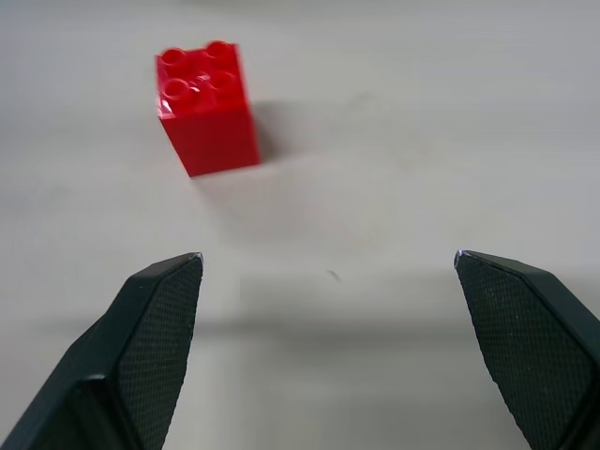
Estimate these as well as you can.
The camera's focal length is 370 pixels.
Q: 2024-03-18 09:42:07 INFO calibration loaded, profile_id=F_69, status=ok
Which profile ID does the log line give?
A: F_69
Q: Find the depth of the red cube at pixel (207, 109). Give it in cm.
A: Roughly 13.0 centimetres from the viewpoint.
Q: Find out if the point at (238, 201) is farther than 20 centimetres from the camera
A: no
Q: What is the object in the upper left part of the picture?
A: A red toy building brick
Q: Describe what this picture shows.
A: A red toy building brick sits on a pale, smooth surface, with two dark gripper fingers reaching in from the lower corners.
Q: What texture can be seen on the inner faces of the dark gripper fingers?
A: The inner faces have a fine, grid-like mesh texture.
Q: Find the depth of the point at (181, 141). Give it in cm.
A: 13.7 centimetres, roughly.
